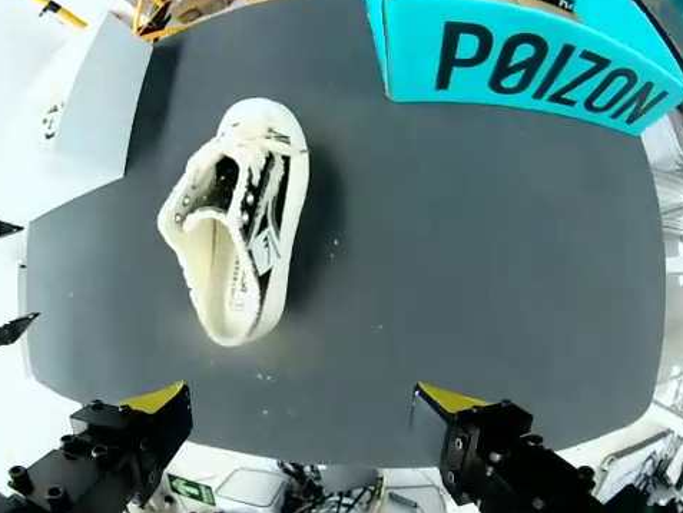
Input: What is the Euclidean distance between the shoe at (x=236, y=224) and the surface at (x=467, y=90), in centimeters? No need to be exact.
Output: It's about 27 cm.
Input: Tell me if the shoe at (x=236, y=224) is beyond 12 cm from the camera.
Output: yes
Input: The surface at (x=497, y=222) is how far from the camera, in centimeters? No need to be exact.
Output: Around 28 cm.
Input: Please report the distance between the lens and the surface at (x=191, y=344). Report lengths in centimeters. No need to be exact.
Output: About 32 cm.
